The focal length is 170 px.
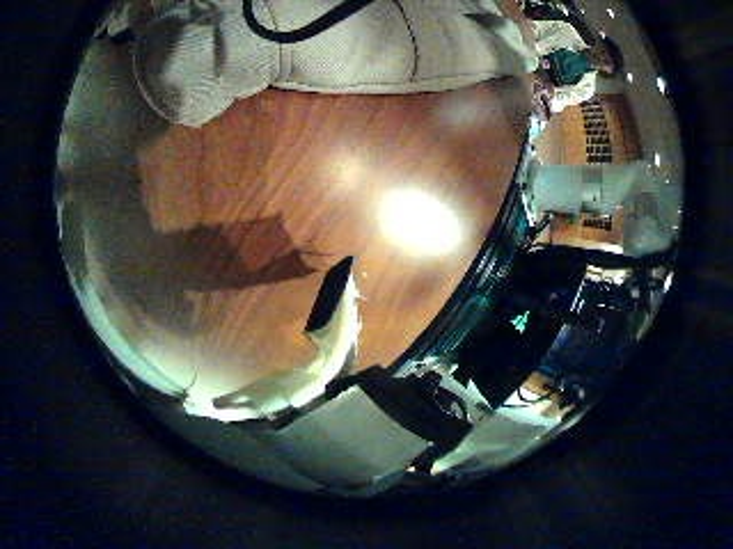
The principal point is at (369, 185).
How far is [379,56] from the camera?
0.06m

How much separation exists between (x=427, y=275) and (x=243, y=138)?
129 mm

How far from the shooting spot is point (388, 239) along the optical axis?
9.0cm

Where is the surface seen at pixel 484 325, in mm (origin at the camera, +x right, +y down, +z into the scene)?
(242, 296, 250)

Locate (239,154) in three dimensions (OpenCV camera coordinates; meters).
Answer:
(-0.054, -0.013, 0.060)

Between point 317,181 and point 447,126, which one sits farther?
point 447,126

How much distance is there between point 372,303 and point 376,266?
0.03 meters

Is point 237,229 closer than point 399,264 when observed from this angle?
Yes

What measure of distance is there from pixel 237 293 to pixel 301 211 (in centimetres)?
5.4

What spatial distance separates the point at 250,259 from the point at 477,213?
15.0cm

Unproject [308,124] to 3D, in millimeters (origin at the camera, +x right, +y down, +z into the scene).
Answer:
(-27, -27, 71)

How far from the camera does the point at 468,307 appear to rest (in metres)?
0.22

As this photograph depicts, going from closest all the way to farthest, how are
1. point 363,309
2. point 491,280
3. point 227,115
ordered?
point 227,115 → point 363,309 → point 491,280

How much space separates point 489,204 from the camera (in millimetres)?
129

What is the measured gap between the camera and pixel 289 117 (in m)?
0.07

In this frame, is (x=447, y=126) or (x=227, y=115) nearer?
(x=227, y=115)

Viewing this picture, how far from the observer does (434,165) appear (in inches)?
3.94

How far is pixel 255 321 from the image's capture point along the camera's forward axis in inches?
2.48

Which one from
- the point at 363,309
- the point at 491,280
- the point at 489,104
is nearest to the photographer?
the point at 363,309

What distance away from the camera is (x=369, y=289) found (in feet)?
0.29

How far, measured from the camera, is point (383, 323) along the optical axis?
9.3 cm

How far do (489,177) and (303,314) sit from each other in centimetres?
16.2

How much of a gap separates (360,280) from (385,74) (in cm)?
10.3
